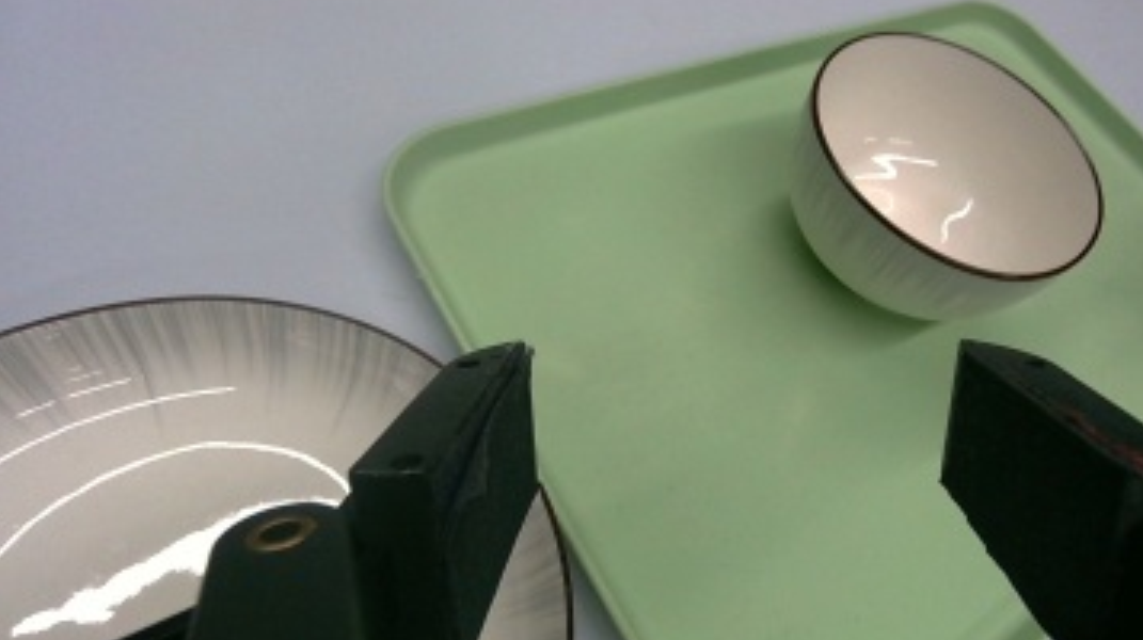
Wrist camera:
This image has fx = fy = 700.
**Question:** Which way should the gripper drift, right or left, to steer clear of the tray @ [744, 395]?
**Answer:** Left

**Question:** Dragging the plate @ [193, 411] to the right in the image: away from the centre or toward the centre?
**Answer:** Toward the centre

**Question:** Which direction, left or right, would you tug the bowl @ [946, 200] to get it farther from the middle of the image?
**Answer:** Right

